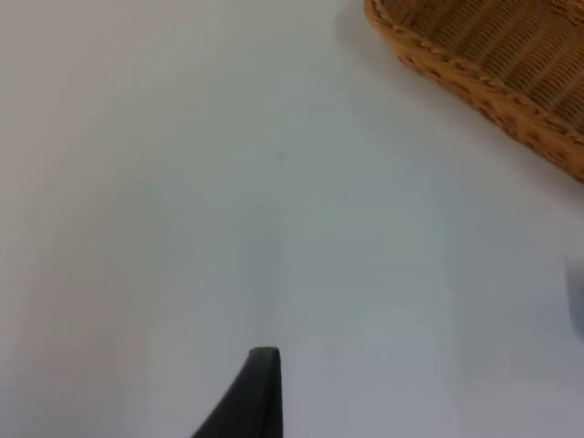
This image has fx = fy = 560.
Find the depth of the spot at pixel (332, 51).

The depth is 50.9 cm.

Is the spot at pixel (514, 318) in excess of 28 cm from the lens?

yes

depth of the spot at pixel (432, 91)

Close to 49.5 cm.

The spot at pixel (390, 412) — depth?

Estimated at 38.8 cm.

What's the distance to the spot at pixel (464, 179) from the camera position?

Roughly 46.2 cm.

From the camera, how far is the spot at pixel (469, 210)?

It's roughly 45.1 cm from the lens.

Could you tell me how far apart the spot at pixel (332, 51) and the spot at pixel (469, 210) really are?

18.9 cm or so.

